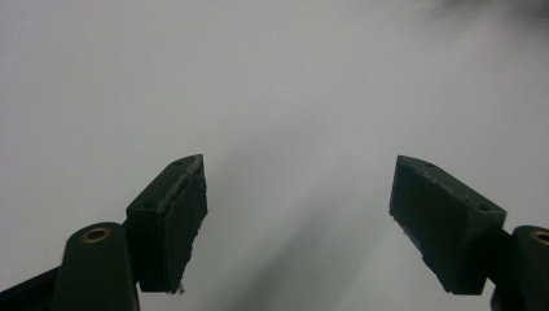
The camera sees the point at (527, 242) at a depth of 6.3 cm.
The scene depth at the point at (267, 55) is 24.4 cm.
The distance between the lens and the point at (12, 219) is 16.2 cm.
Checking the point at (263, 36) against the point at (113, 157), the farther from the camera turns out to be the point at (263, 36).
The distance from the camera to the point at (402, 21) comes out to 27.6 cm.
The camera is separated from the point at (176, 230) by 7.6 cm.
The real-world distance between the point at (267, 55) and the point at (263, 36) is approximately 2.5 cm.
